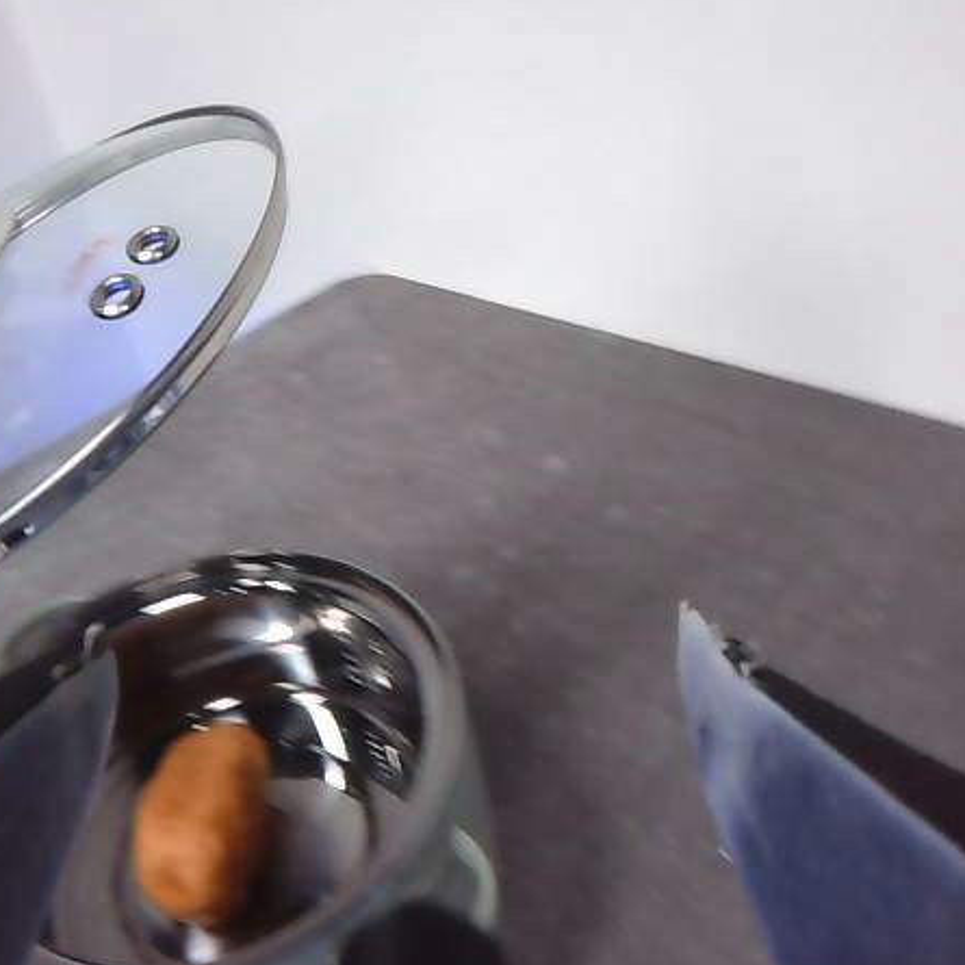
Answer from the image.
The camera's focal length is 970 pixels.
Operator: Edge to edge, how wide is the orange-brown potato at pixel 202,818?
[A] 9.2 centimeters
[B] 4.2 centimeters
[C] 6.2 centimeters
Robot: C
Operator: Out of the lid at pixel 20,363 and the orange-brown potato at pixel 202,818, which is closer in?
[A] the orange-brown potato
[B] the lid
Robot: B
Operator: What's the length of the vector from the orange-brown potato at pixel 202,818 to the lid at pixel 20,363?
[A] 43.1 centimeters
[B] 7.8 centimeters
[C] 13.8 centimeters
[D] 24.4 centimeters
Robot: D
